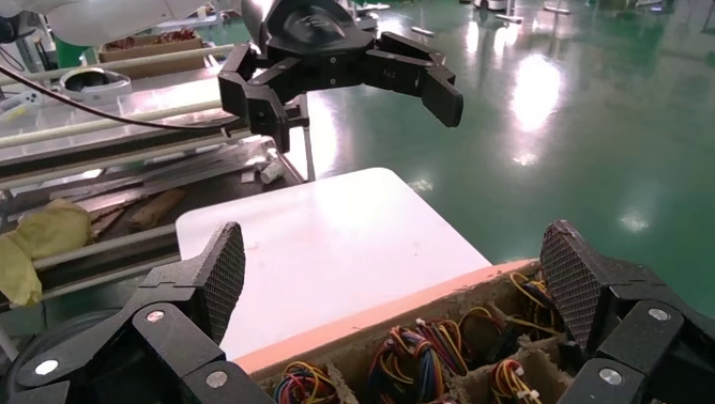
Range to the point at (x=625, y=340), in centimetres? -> 8.9 centimetres
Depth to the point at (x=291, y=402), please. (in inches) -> 15.6 inches
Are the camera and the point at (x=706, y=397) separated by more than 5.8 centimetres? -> Yes
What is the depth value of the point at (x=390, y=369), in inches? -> 17.8 inches
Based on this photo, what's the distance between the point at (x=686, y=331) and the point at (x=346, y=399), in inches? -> 14.1 inches
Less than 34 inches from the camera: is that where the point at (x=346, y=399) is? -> Yes
